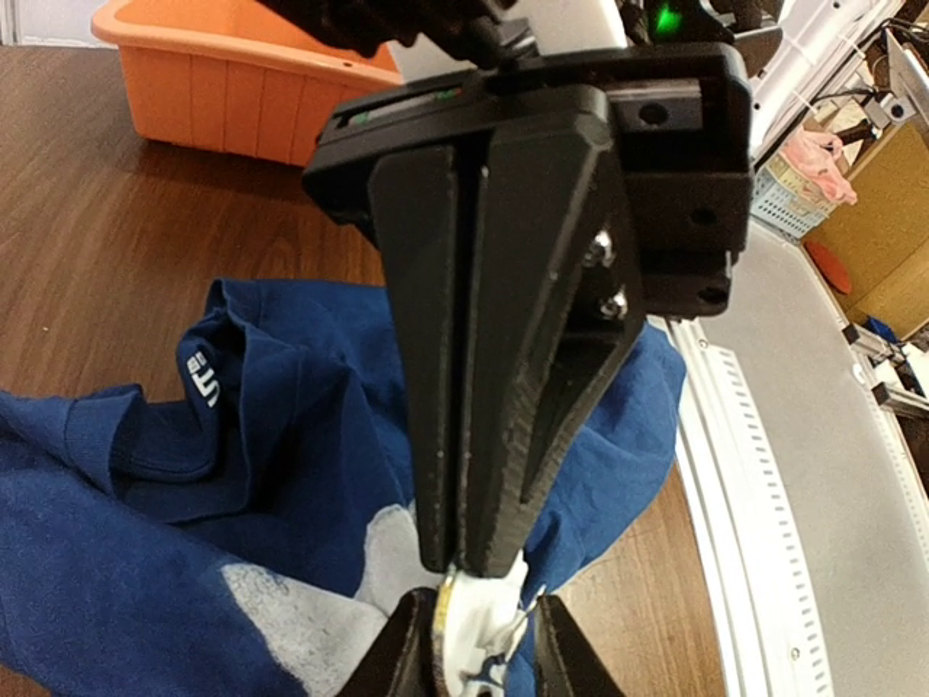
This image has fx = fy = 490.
(1) If the camera stays put, does the orange tub at (224, 79) need to go right or left to end up horizontally centred?
(A) left (B) right
Solution: (B)
(2) compared to the orange tub at (224, 79), is the clothing at (192, 500) closer to or farther from the camera?
(A) closer (B) farther
Solution: (A)
(3) Horizontally in the image, which side of the gripper is the clothing at (192, 500) on?
(A) right (B) left
Solution: (B)
(4) Which vertical direction in the frame moves the gripper away from the orange tub at (224, 79)?
(A) up (B) down
Solution: (B)
(5) With the orange tub at (224, 79) as the fixed target, is the clothing at (192, 500) moved down or up in the image?
(A) up (B) down
Solution: (A)
